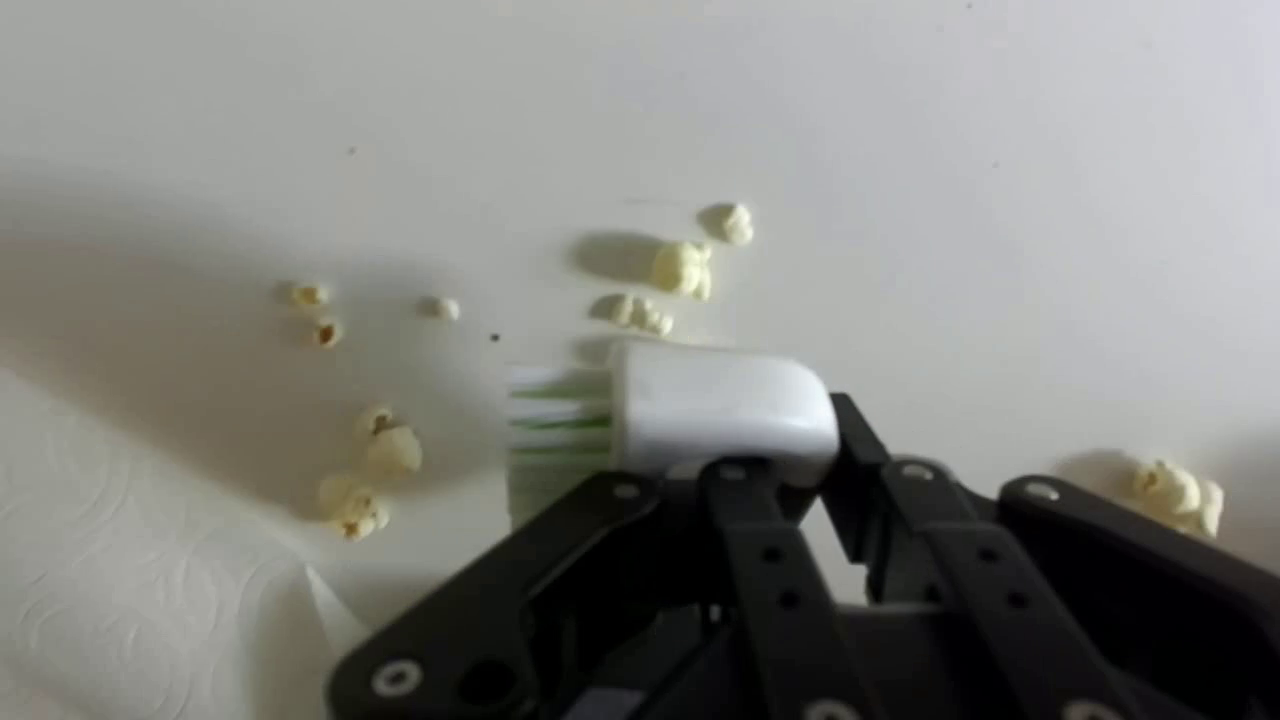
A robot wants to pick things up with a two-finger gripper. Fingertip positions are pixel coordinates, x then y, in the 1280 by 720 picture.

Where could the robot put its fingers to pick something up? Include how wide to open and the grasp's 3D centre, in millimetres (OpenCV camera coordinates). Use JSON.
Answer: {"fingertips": [[1127, 535], [1211, 439]], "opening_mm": 37, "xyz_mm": [156, 37, 219]}

